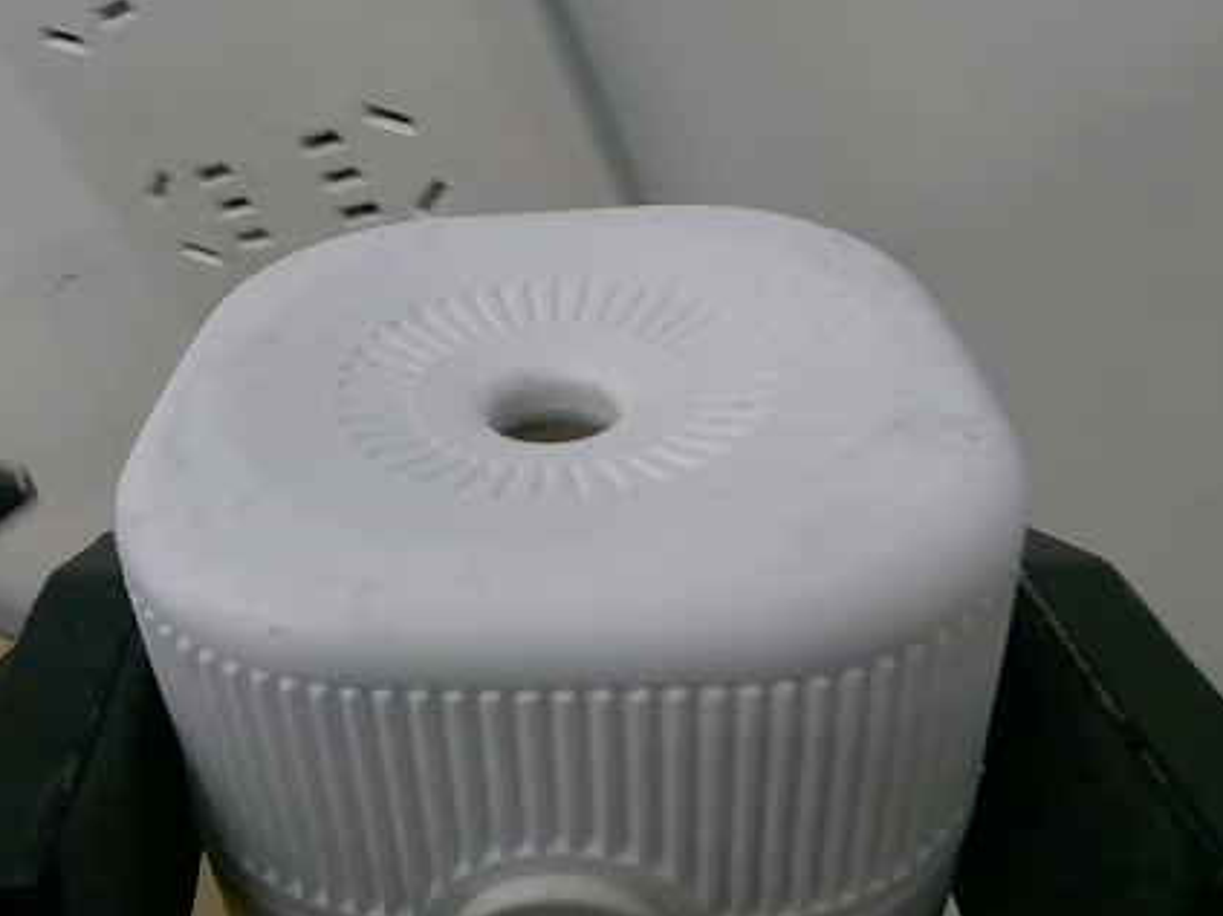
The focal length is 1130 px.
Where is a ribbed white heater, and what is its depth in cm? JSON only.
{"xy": [573, 550], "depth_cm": 6.1}
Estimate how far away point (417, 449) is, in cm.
7.1
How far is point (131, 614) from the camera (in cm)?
7.6
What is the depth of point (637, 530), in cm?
6.2
